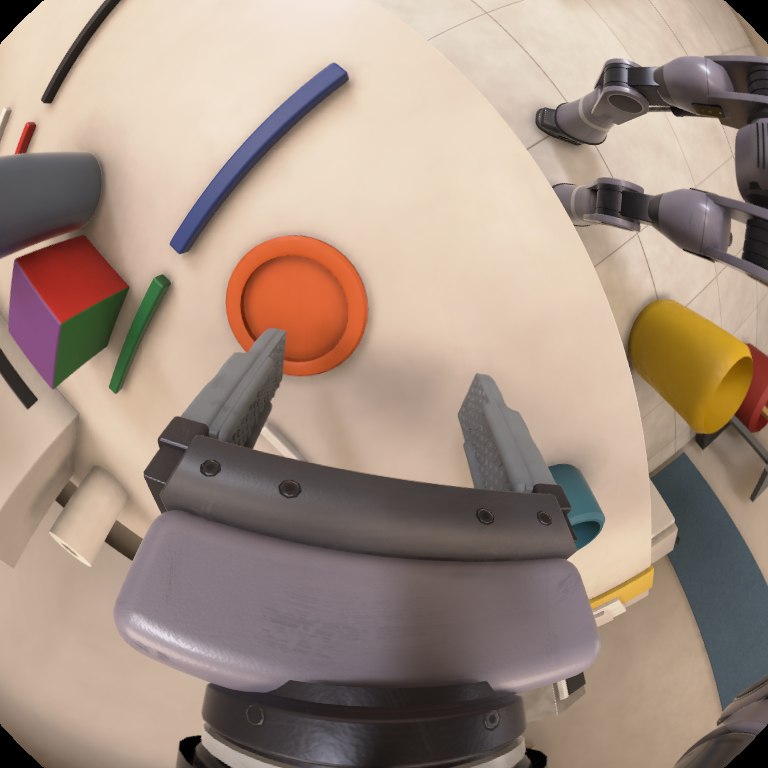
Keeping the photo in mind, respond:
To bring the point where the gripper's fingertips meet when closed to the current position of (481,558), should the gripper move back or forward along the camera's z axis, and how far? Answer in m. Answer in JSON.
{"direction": "back", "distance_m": 0.099}

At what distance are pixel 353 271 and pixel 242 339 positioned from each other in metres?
0.083

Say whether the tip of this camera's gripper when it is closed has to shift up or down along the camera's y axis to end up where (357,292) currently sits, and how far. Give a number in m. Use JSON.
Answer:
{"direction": "up", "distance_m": 0.047}

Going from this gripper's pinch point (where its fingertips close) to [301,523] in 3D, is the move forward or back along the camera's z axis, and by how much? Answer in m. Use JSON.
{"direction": "back", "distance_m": 0.101}

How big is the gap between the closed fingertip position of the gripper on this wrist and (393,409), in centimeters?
6.8

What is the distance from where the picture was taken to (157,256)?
15.4 centimetres

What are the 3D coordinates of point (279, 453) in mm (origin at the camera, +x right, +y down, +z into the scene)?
(-87, 58, 243)

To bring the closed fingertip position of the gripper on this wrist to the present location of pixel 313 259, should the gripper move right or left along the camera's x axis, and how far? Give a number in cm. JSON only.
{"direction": "left", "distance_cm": 3.6}

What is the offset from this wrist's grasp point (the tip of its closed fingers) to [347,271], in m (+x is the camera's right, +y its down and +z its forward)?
(-0.017, -0.057, 0.007)

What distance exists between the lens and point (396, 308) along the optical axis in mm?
178

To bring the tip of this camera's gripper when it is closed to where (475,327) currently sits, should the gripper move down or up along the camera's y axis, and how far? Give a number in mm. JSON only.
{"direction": "up", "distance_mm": 31}

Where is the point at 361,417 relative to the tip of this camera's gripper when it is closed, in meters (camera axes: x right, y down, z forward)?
(-0.013, 0.028, 0.067)

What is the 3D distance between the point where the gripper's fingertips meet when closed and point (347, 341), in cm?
4.1

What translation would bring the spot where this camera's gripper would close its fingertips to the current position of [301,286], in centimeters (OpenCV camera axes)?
(-4.5, -5.3, 1.7)

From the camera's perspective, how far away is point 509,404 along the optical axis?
214 millimetres

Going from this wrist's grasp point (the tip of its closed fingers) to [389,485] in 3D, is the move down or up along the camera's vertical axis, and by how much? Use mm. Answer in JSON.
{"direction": "down", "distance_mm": 27}

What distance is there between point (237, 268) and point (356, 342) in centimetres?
8.5

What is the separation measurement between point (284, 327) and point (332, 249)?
59 mm

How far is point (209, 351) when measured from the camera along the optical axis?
0.193 m

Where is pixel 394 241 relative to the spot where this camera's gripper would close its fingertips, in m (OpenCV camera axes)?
(0.009, -0.074, 0.003)
